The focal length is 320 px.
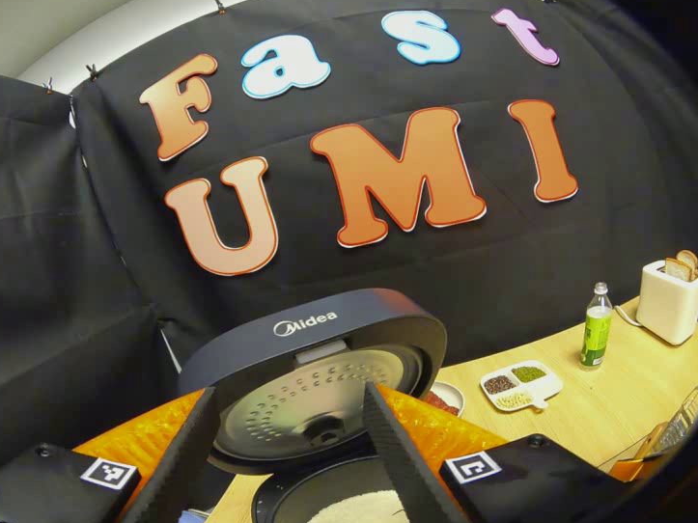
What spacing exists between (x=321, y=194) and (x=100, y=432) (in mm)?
887

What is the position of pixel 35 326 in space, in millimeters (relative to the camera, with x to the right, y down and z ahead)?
(-676, 175, 401)

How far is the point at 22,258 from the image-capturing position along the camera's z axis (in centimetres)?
41.4

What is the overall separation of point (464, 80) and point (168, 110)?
0.85 metres

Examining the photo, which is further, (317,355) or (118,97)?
(118,97)

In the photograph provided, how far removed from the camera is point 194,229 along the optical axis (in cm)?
79.1

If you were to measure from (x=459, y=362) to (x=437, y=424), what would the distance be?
2.514ft

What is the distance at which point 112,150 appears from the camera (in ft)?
2.45

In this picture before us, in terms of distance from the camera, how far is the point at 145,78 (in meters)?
0.70

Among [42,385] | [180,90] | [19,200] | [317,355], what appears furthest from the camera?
[180,90]

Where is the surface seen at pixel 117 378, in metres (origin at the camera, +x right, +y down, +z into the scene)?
(-0.595, 0.369, 0.595)

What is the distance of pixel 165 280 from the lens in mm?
851

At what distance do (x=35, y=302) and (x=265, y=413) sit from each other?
66.1 centimetres

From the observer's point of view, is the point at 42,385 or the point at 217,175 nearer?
the point at 42,385

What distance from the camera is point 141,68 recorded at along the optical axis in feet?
2.26

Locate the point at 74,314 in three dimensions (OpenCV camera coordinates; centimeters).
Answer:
(-67.5, 15.9, 53.8)

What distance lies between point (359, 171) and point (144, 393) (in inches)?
35.90

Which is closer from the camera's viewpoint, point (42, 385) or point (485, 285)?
point (42, 385)

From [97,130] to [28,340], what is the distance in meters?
0.85

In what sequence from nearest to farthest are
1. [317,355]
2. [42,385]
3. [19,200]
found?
[317,355] → [42,385] → [19,200]

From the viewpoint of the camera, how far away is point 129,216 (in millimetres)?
786

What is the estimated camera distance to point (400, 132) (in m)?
0.66

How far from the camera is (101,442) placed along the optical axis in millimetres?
64
